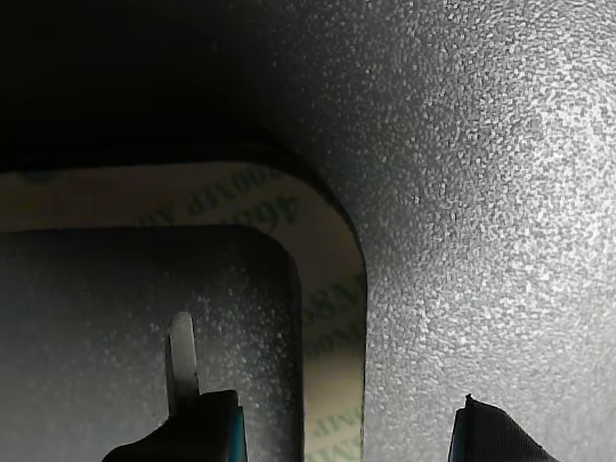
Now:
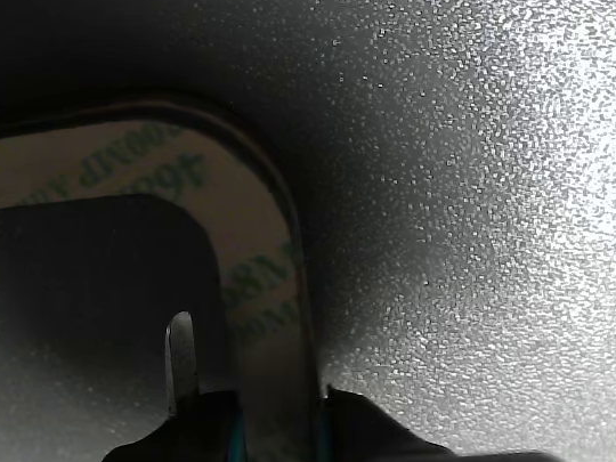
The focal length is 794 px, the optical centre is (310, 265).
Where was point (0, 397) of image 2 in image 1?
[56, 394]
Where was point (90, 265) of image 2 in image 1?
[158, 282]
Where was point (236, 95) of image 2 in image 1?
[303, 146]
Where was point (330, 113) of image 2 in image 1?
[381, 168]
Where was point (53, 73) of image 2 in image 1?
[141, 112]
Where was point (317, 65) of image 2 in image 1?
[375, 127]
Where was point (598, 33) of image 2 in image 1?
[609, 114]
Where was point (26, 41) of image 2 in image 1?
[118, 81]
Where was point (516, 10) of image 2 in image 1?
[543, 92]
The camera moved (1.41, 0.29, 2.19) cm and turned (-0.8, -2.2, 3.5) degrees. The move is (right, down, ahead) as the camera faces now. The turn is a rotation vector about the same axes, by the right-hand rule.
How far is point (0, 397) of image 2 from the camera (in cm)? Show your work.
In image 1: (56, 394)
Lens distortion: too large to triangulate
Estimated depth ≈ 14.6 cm
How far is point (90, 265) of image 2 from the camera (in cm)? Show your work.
In image 1: (158, 282)
Lens distortion: too large to triangulate
Estimated depth ≈ 13.2 cm
